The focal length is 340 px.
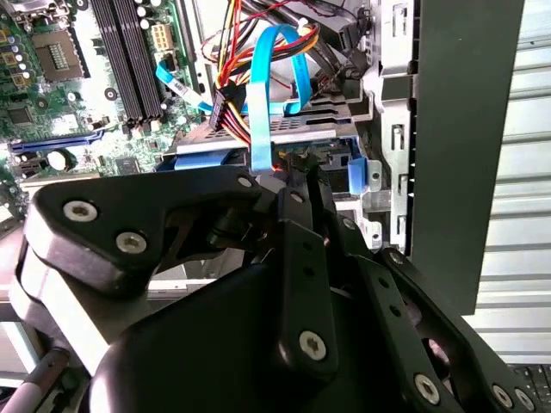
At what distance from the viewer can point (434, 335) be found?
100mm

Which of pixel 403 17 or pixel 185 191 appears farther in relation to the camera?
pixel 403 17

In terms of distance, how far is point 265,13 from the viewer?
0.228 metres

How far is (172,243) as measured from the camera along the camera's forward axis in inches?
3.73

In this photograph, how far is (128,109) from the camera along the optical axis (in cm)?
31.0

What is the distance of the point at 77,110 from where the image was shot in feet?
1.064

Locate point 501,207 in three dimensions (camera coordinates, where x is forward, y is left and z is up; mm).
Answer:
(337, -227, -3)

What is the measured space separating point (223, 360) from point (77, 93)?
336mm

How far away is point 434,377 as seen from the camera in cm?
7.1

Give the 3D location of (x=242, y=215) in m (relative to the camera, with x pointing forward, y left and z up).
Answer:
(0.111, 0.010, -0.004)

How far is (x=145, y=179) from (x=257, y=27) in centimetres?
21.9

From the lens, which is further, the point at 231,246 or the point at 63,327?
the point at 231,246

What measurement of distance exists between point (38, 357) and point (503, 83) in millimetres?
631

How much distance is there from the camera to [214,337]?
66mm

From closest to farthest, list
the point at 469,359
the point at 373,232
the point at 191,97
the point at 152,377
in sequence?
the point at 152,377 < the point at 469,359 < the point at 373,232 < the point at 191,97

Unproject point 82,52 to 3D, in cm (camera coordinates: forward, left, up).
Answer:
(29.9, 17.0, 13.5)

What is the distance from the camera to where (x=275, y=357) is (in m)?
0.063

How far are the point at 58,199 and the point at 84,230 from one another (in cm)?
1.0

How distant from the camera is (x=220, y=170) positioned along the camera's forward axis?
112mm

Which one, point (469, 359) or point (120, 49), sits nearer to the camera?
point (469, 359)

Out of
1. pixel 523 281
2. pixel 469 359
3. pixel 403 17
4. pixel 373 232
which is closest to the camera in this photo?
pixel 469 359

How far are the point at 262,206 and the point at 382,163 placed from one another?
80 millimetres

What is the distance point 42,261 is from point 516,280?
0.444 meters
